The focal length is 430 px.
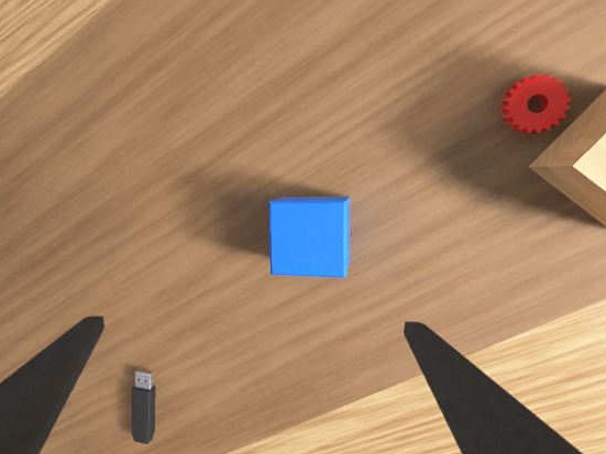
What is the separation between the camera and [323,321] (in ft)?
0.922

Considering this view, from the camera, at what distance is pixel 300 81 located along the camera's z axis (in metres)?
0.264

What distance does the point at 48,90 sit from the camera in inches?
11.35

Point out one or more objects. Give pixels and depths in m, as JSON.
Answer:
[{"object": "plug", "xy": [143, 407], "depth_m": 0.297}, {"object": "gear", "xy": [548, 98], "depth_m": 0.241}, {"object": "cube", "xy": [309, 236], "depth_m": 0.234}]

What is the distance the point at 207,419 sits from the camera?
30.2cm

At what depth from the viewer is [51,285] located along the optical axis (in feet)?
1.010

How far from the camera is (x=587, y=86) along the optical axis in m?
0.245

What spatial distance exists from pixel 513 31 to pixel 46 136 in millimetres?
302

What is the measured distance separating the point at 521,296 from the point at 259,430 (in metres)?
0.187

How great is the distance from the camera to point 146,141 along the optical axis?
28.3cm

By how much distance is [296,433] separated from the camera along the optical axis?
29.5 centimetres

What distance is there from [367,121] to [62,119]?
211mm

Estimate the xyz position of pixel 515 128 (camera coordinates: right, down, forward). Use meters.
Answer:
(0.112, -0.053, 0.250)

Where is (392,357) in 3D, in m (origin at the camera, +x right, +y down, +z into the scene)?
(0.054, 0.081, 0.278)

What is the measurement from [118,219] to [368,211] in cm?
17.2
